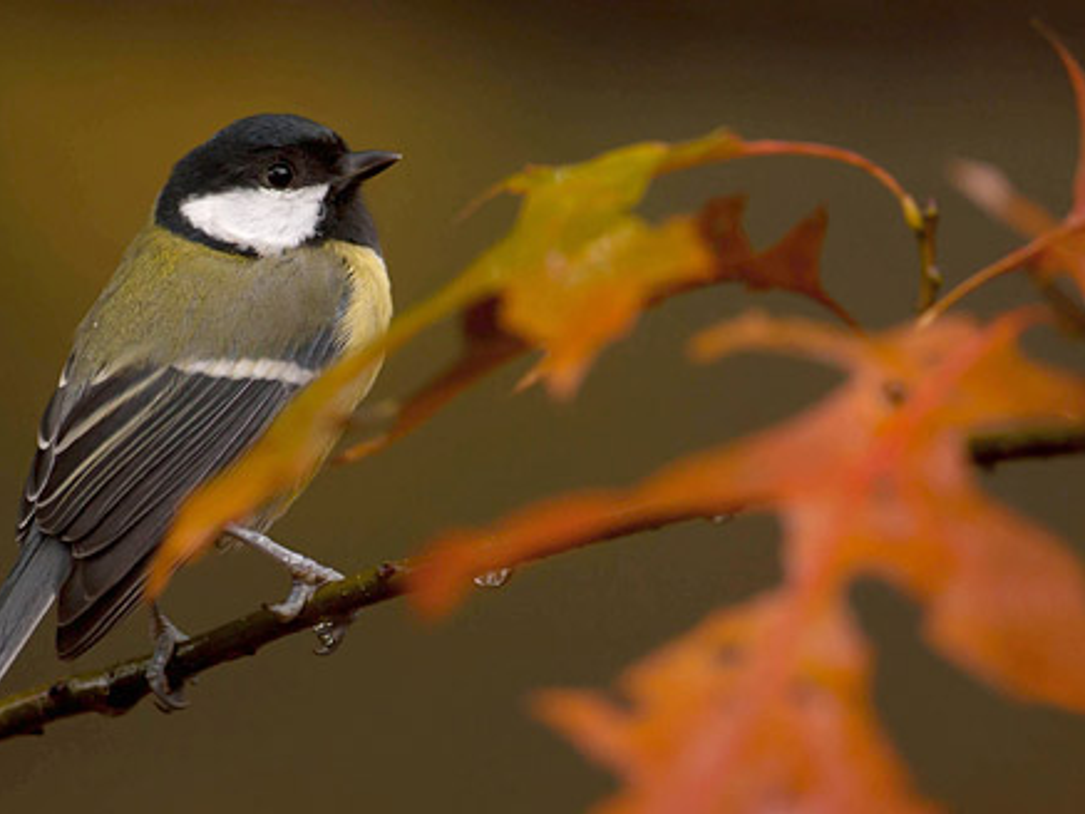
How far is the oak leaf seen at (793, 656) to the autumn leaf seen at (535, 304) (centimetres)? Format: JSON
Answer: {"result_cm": 7.3}
